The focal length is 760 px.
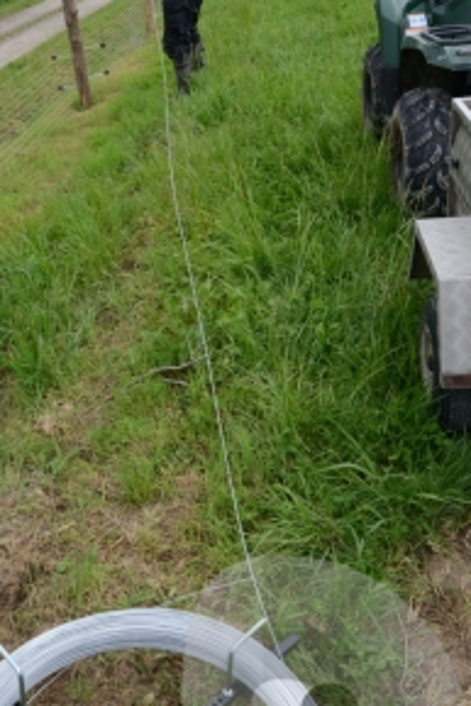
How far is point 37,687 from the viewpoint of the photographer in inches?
75.8

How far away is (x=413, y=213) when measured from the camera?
3.52 meters

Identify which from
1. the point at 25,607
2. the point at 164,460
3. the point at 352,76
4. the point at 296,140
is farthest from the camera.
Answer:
the point at 352,76

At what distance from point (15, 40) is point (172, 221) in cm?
915

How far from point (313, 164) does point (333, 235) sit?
0.86 m

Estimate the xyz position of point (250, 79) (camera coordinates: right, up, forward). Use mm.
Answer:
(106, 2101, 5854)

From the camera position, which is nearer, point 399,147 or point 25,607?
point 25,607

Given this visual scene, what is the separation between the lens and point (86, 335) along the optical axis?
3.24 metres

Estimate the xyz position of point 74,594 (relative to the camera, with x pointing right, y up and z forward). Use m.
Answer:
(-0.46, -0.68, 2.14)

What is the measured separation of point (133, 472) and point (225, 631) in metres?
0.78

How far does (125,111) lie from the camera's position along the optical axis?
6215mm

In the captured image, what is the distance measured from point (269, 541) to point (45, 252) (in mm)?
2206

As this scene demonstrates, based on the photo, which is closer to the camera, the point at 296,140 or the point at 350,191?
the point at 350,191

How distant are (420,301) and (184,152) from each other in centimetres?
236

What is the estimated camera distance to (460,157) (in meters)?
2.82

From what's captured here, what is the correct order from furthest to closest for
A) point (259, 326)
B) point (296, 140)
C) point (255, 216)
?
point (296, 140) > point (255, 216) > point (259, 326)

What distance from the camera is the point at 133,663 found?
6.51 feet

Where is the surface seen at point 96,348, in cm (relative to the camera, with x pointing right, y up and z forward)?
(-58, 2, 317)

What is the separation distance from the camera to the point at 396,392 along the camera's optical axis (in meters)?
2.56

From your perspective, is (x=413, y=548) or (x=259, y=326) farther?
(x=259, y=326)

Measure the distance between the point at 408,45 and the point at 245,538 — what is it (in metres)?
2.68

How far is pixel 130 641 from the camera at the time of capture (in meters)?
1.81

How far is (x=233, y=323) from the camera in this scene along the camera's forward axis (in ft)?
9.85
